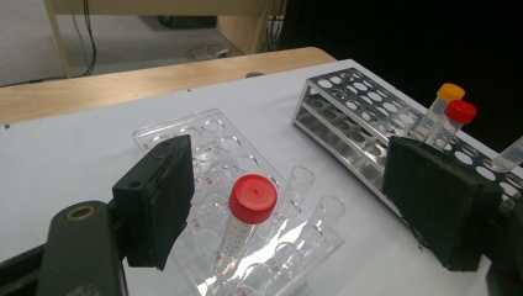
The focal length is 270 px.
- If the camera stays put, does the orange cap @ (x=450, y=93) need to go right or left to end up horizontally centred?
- left
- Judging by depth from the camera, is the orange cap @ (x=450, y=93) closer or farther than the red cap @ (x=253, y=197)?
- farther
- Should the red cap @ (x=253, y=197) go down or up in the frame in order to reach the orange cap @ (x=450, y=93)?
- up
